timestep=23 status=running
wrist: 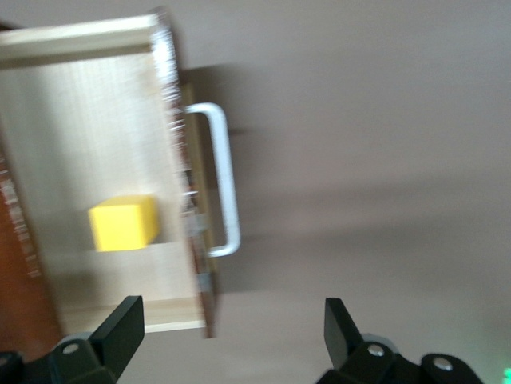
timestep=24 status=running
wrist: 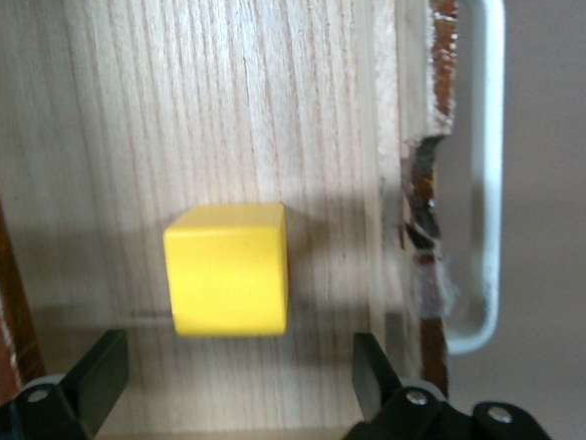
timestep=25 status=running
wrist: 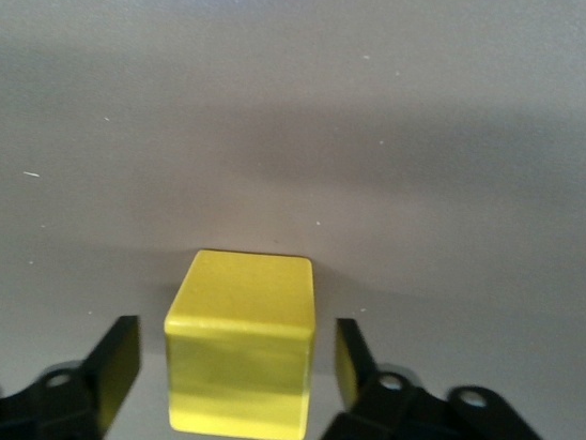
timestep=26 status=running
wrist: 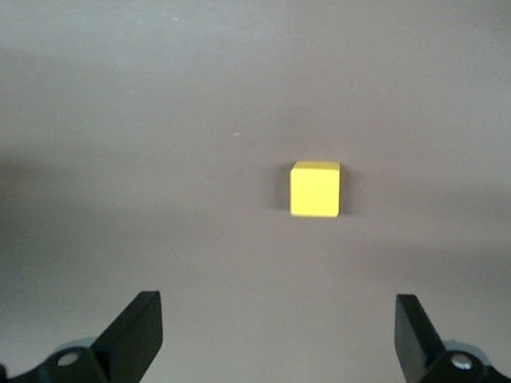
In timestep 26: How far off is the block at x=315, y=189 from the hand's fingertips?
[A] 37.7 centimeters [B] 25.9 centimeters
[B] 25.9 centimeters
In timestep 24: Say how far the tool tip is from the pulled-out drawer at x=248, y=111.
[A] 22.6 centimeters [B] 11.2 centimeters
[B] 11.2 centimeters
